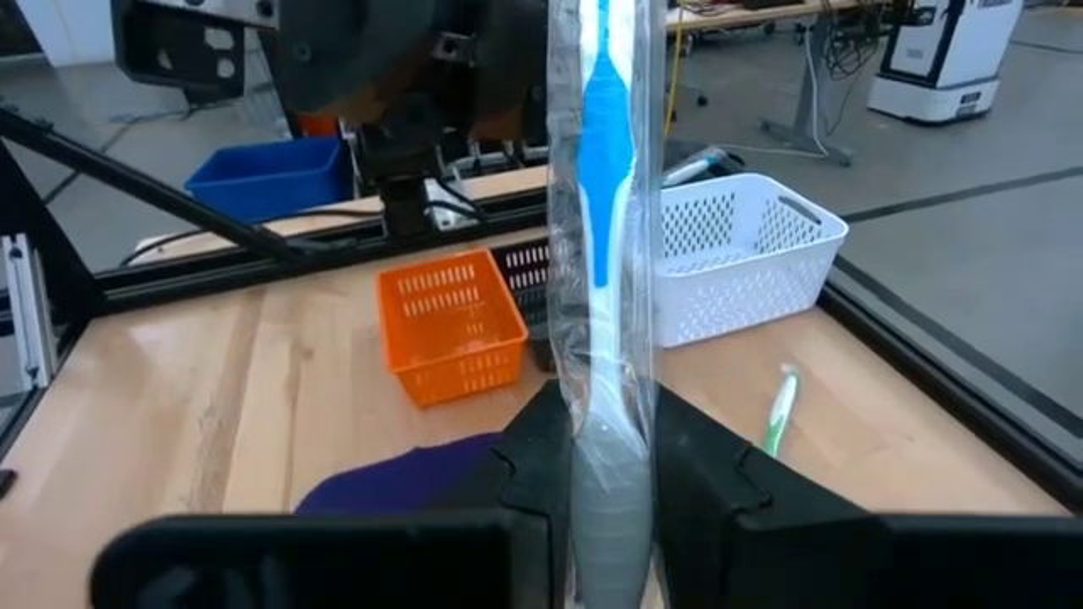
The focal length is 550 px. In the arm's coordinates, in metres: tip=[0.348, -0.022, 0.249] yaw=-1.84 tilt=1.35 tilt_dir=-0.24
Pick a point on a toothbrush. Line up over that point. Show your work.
Toothbrush: pixel (611, 464)
Where the gripper would land: (596, 400)
Offset right in the image ≈ 0.001 m
Offset up in the image ≈ -0.023 m
Image right, in the arm's axes = (cos(yaw), sin(yaw)) = (cos(-1.84), sin(-1.84)) = (-0.266, -0.964)
Image up, in the arm's axes = (-sin(yaw), cos(yaw)) = (0.964, -0.266)
Move = offset right · image right + offset up · image up = 0.001 · (-0.266, -0.964) + (-0.023) · (0.964, -0.266) = (-0.022, 0.005) m
Target = tip + move = (0.348, -0.022) + (-0.022, 0.005) = (0.326, -0.017) m
Distance to move = √((-0.022)² + 0.005²) = 0.023 m
Lined up to begin with (within 0.02 m)? 0.023 ≥ 0.02, so no
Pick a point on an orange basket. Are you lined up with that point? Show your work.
Orange basket: pixel (452, 329)
Where the gripper would land: (596, 400)
Offset right in the image ≈ -0.126 m
Offset up in the image ≈ 0.354 m
Image right, in the arm's axes = (cos(yaw), sin(yaw)) = (cos(-1.84), sin(-1.84)) = (-0.266, -0.964)
Image up, in the arm's axes = (-sin(yaw), cos(yaw)) = (0.964, -0.266)
Move = offset right · image right + offset up · image up = -0.126 · (-0.266, -0.964) + 0.354 · (0.964, -0.266) = (0.375, 0.027) m
Target = tip + move = (0.348, -0.022) + (0.375, 0.027) = (0.723, 0.005) m
Distance to move = √(0.375² + 0.027²) = 0.376 m
Lined up (within 0.02 m)? 0.376 ≥ 0.02, so no
